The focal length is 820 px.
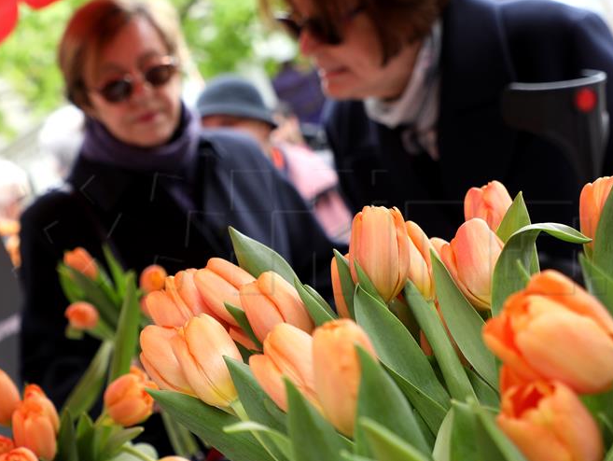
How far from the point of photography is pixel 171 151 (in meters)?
1.67

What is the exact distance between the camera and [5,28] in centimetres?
140

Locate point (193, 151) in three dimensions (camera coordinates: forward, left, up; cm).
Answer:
(170, 23, 16)

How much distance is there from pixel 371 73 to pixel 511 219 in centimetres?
116

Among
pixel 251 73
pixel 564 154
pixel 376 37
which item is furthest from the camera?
pixel 251 73

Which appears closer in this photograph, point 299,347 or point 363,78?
point 299,347

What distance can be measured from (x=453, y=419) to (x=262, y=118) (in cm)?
280

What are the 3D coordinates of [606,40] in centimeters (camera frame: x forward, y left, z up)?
(142, -52, 33)

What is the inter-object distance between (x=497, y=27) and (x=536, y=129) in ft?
2.42

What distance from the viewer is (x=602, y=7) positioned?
2742 mm

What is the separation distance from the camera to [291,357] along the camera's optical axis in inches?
14.5

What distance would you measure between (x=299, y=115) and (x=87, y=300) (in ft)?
18.6

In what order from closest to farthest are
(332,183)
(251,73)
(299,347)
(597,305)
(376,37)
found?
(597,305), (299,347), (376,37), (332,183), (251,73)

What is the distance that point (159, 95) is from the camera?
173 cm

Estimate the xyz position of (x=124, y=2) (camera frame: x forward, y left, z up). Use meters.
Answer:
(1.73, 0.38, 0.48)

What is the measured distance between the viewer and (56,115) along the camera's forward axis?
2902 mm

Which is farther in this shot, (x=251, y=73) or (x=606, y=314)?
(x=251, y=73)

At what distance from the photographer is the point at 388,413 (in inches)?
13.8

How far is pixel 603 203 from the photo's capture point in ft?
1.46

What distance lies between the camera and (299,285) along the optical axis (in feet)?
1.52

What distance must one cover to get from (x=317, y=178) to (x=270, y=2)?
109 cm

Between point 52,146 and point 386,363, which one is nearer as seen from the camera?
point 386,363

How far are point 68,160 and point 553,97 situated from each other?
7.40 feet
